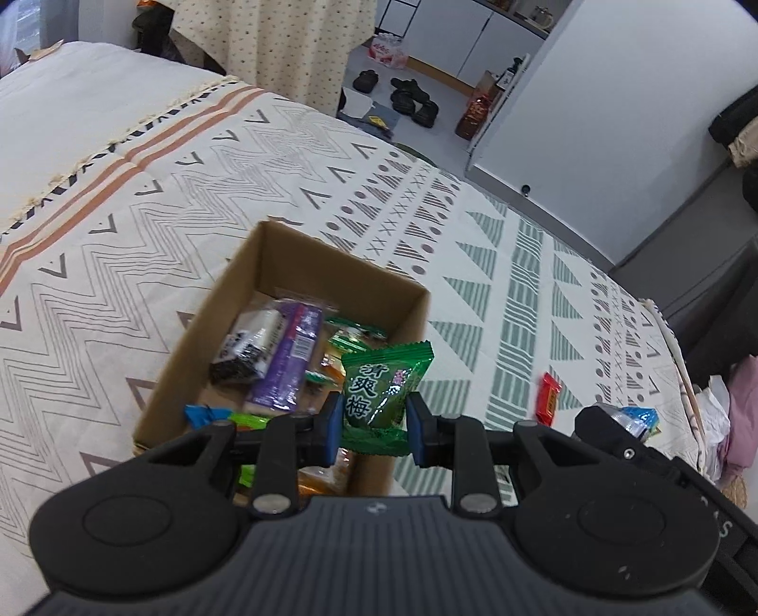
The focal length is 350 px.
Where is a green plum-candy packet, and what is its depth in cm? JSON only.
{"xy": [380, 377], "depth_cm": 14.4}
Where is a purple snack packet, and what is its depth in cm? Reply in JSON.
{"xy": [275, 392], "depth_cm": 25.9}
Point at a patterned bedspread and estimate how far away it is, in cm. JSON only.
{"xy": [109, 268], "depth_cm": 29.7}
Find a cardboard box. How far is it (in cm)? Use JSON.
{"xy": [277, 259], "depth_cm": 30.0}
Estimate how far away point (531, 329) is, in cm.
45.8
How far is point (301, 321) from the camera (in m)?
0.30
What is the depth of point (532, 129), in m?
1.23
